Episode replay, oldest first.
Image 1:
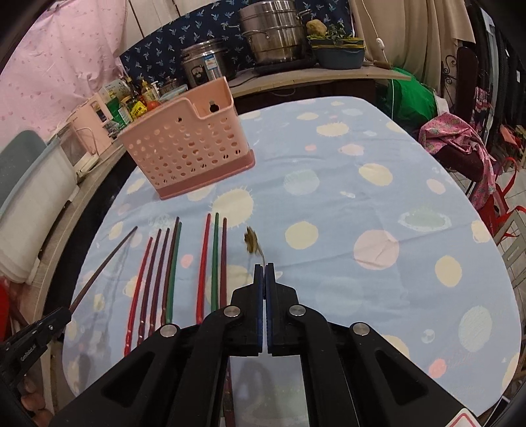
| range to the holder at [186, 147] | 27cm |
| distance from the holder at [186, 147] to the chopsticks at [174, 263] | 16cm |
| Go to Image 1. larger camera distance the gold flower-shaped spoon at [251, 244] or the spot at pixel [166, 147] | the spot at pixel [166, 147] |
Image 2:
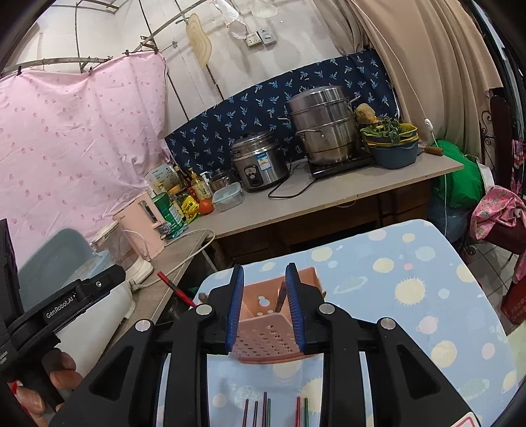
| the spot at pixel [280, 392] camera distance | 24cm |
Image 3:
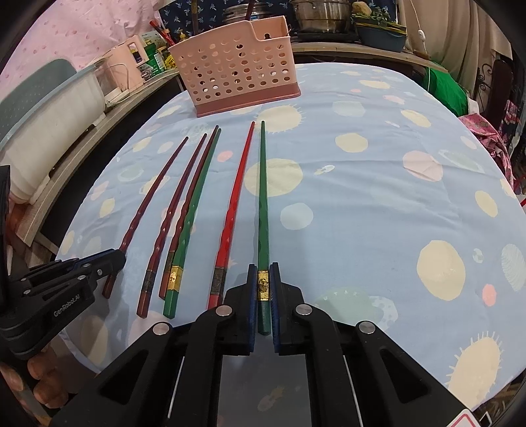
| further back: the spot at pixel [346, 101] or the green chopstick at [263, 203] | the spot at pixel [346, 101] |
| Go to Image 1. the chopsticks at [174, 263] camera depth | 23cm |
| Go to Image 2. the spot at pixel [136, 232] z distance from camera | 62cm |
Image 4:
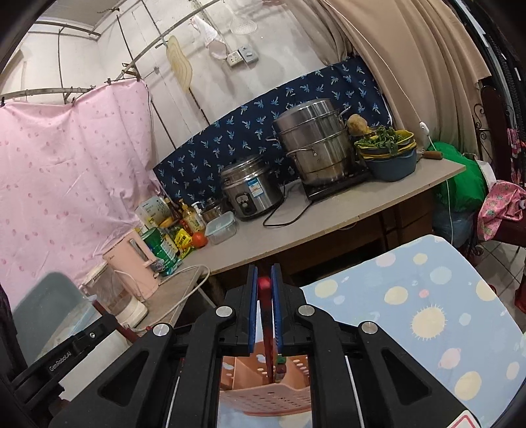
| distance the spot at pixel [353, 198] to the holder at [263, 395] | 65cm |
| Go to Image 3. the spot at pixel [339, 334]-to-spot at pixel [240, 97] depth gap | 22cm |
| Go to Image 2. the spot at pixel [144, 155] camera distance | 101cm |
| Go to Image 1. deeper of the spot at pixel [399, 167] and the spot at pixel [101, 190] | the spot at pixel [101, 190] |
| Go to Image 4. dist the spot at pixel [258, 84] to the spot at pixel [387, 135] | 83cm |
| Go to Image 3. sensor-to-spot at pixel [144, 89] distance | 44cm |
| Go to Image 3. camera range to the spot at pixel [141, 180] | 23cm |
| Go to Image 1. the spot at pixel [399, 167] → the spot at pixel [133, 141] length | 39cm |
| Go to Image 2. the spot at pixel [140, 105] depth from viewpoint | 90cm |
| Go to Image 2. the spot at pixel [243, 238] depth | 89cm |
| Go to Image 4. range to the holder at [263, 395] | 17cm |
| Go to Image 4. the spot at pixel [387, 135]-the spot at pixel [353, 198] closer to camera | the spot at pixel [387, 135] |
